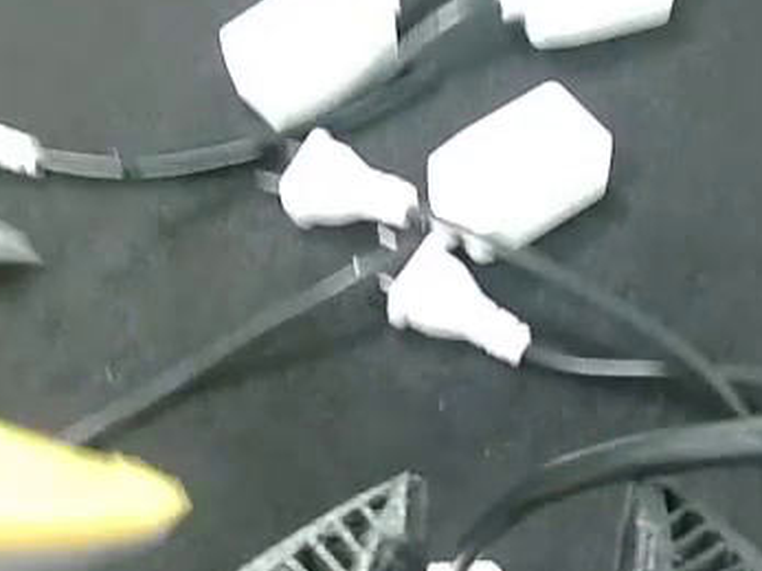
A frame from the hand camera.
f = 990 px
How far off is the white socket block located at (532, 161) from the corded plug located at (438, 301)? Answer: 4.8 cm or so.
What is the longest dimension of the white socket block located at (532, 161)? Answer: 5.2 cm or so.
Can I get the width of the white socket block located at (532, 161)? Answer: Just about 3.6 cm.
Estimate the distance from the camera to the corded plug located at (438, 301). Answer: About 27.0 cm from the camera.
